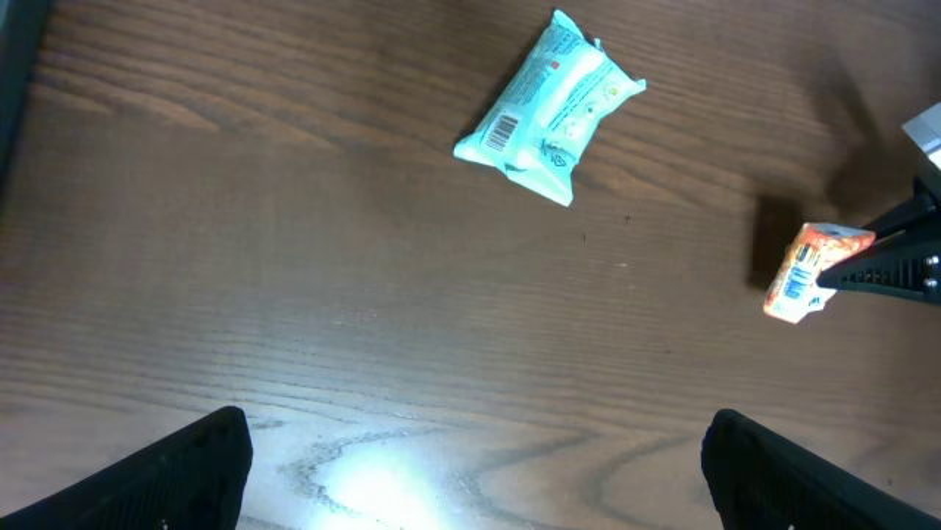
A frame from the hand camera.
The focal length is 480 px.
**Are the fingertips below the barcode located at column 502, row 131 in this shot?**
Yes.

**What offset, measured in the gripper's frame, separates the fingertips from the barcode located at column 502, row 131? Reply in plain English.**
Expressed in the hand's own frame, the displacement to the barcode located at column 502, row 131 is 0.018 meters right, 0.014 meters up and 0.245 meters forward.

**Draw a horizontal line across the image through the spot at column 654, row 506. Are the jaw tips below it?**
No.

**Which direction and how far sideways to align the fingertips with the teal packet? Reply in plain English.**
Centering the tool tip on the teal packet calls for a sideways translation of 0.064 meters right.

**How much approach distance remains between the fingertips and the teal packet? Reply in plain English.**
Depth-wise, along the approach, the teal packet lies in front of the fingers by 0.268 meters.

